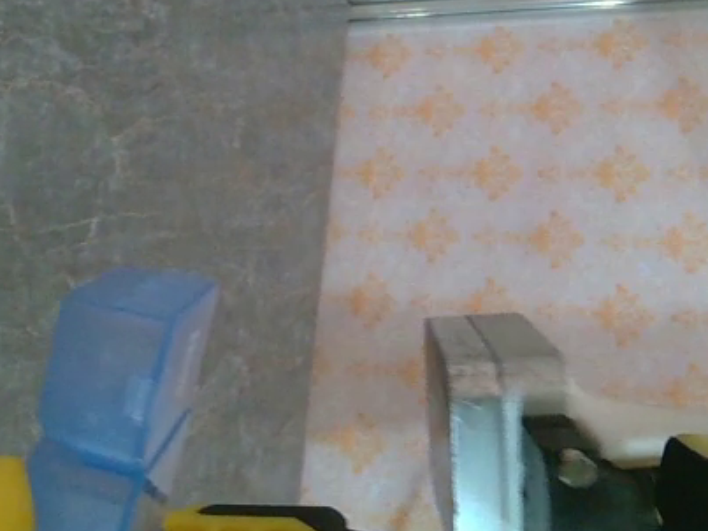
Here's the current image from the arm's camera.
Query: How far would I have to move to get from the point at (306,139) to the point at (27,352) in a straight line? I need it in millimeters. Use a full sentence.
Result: The point at (306,139) and the point at (27,352) are 374 millimetres apart.
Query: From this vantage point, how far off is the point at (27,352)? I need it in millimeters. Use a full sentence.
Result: The scene depth at the point at (27,352) is 291 millimetres.
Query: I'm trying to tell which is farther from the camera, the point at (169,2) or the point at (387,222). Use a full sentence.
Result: Comparing the point at (387,222) and the point at (169,2), the more distant object is the point at (387,222).
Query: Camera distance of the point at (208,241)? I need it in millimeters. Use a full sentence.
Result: The point at (208,241) lies at roughly 445 millimetres from the camera.
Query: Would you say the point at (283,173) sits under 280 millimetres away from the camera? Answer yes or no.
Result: no
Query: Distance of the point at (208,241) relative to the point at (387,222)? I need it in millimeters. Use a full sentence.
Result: From the point at (387,222) to the point at (208,241) it is 323 millimetres.
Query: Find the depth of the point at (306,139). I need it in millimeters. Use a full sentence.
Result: The camera sees the point at (306,139) at a depth of 620 millimetres.
